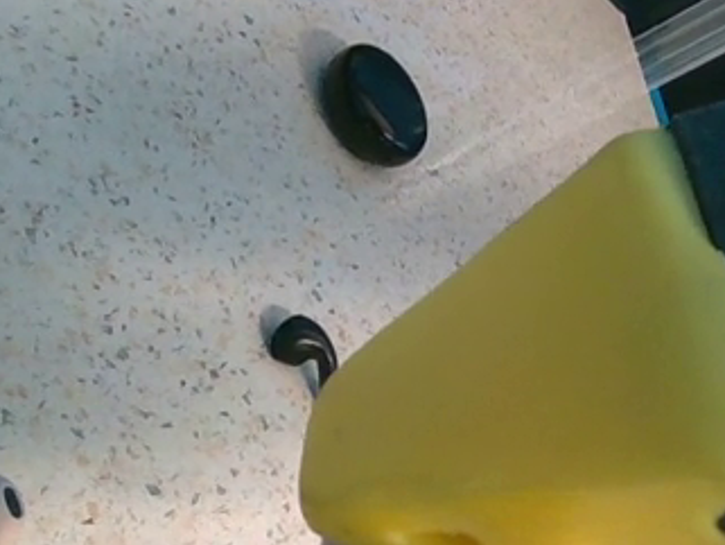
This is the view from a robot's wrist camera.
Query: Find out if point (498, 7) is farther than 700 millimeters from the camera
a) Yes b) No
Result: b
Query: For this image, determine the depth of point (394, 175).
a) 246 millimeters b) 367 millimeters
Result: b
Query: please estimate depth for point (488, 365)
a) 36 millimeters b) 60 millimeters c) 22 millimeters
Result: b
Query: what is distance of point (193, 392) to the camera
a) 445 millimeters b) 827 millimeters c) 1535 millimeters d) 240 millimeters
Result: d
Query: i need the depth for point (41, 534)
a) 192 millimeters b) 49 millimeters c) 97 millimeters d) 378 millimeters
Result: a
Query: what's the real distance point (394, 175) to point (41, 534)
a) 216 millimeters b) 110 millimeters
Result: a
